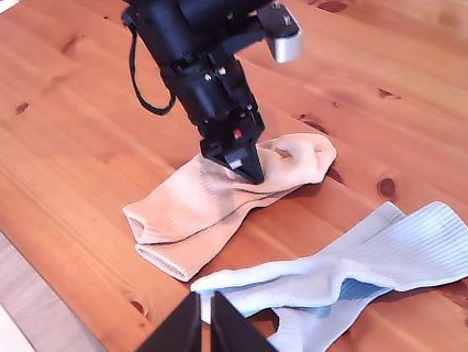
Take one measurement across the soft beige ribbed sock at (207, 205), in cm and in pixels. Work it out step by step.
True size: about 21.2 cm
Opposite edges: (141, 255), (304, 133)
Apparent size = sqrt((304 - 141)^2 + (255 - 133)^2) = 204 px
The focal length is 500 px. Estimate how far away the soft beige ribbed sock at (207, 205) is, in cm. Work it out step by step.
Depth = focal length * true size / apparent size = 500 * 21.2 / 204 = 52.0 cm
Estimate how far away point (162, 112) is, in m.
0.52
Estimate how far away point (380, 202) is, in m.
0.47
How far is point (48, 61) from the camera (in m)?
0.72
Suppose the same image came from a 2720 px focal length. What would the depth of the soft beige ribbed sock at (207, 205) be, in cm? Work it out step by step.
Depth = focal length * true size / apparent size = 2720 * 21.2 / 204 = 282.7 cm
